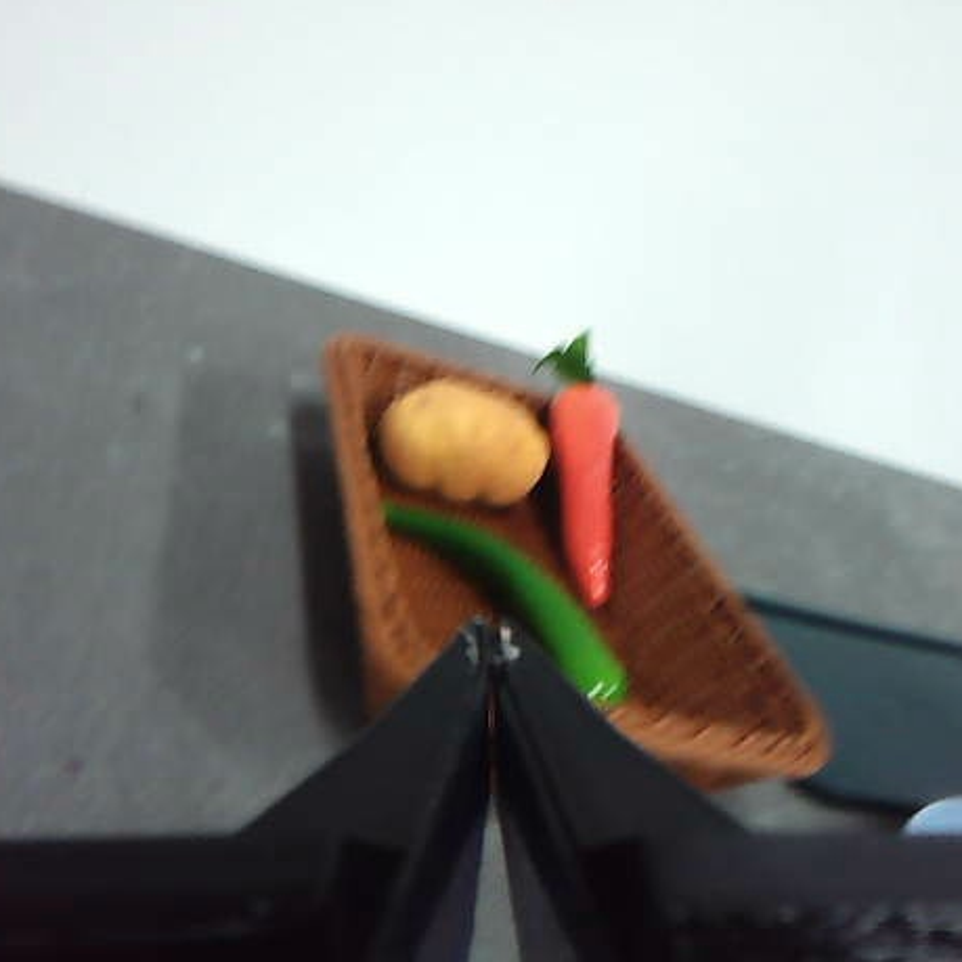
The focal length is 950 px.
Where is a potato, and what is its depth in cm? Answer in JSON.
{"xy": [455, 439], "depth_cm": 48.7}
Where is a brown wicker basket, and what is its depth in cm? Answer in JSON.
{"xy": [719, 709], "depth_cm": 41.0}
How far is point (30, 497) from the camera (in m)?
0.397
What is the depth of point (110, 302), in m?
0.589
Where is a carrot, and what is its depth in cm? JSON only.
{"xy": [585, 411], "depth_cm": 54.4}
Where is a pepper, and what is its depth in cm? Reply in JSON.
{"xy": [533, 596], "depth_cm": 42.3}
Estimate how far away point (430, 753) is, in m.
0.093
